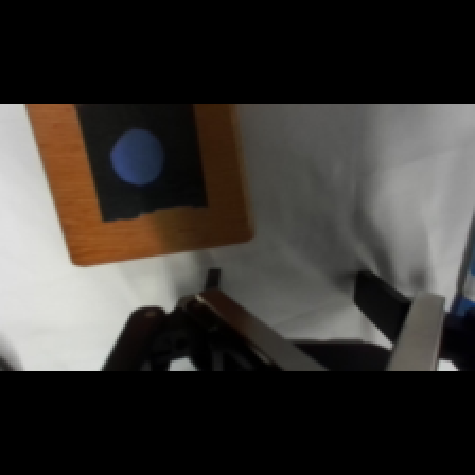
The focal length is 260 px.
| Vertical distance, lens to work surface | 14.6 cm. |
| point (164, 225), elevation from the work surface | 3.6 cm. |
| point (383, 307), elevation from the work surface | 2.9 cm. |
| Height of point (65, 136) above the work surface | 3.7 cm. |
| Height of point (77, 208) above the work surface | 3.6 cm. |
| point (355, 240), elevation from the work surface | 0.0 cm. |
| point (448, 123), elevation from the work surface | 0.0 cm. |
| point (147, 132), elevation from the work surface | 3.6 cm. |
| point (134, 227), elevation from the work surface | 3.5 cm. |
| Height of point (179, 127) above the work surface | 3.7 cm. |
